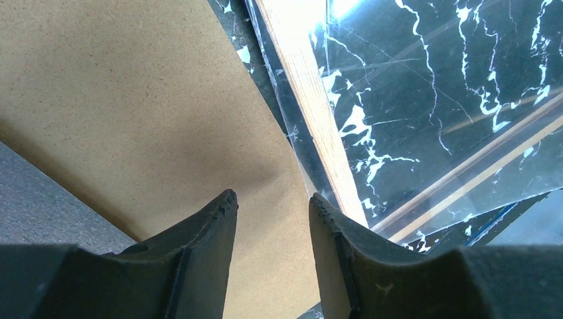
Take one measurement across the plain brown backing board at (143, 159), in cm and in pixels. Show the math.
True size ≈ 12.1 cm
Opposite edges: (26, 159), (295, 159)
Size in the image = 295 − 26 = 269 px
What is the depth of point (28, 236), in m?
0.125
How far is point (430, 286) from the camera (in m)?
0.039
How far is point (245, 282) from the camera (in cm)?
21.0
